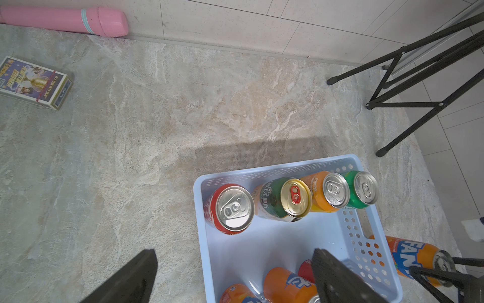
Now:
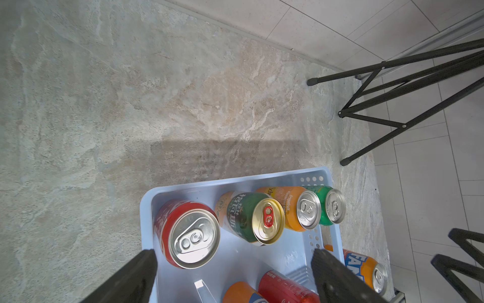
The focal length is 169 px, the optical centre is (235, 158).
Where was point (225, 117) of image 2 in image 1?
[252, 123]
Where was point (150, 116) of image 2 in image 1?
[193, 129]
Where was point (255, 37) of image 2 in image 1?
[272, 54]
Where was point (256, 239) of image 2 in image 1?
[287, 214]
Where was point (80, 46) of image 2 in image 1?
[146, 87]
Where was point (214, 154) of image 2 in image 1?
[245, 154]
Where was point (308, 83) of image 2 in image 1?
[329, 83]
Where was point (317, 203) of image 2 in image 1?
[344, 184]
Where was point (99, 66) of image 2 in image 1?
[158, 98]
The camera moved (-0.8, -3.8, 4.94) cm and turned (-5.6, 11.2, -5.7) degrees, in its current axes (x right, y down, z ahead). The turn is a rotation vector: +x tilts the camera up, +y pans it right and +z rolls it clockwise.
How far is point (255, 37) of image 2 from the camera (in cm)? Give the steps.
Match in image 1: (272, 54)
Lens distortion: small, but non-square pixels can throw off triangulation
Depth ≈ 39.4 cm
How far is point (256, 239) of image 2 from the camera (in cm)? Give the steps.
Match in image 1: (287, 214)
Lens distortion: small, but non-square pixels can throw off triangulation
Depth ≈ 20.2 cm
